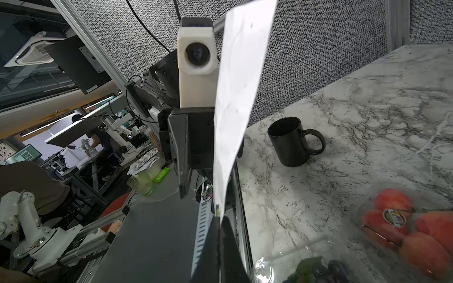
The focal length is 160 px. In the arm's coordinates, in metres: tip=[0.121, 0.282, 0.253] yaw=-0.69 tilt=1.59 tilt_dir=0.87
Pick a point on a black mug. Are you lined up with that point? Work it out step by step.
Black mug: at (291, 142)
Where the gripper would land if it went straight down: below the image
Error right in the image: about 0.109 m
Error up in the image: about 0.289 m
Image right, in the arm's axes = (cos(yaw), sin(yaw)) = (cos(-0.69), sin(-0.69)) = (0.771, -0.637)
Image up, in the arm's axes = (-sin(yaw), cos(yaw)) = (0.637, 0.771)
Move = error right * image right + error up * image up = 0.109 * (0.771, -0.637) + 0.289 * (0.637, 0.771) = (0.268, 0.153) m
Target = tip + move = (0.121, 0.282) + (0.268, 0.153) = (0.389, 0.435) m
Distance to move = sqrt(0.268^2 + 0.153^2) = 0.309 m
Lined up (within 0.02 m)? 0.309 >= 0.02, so no
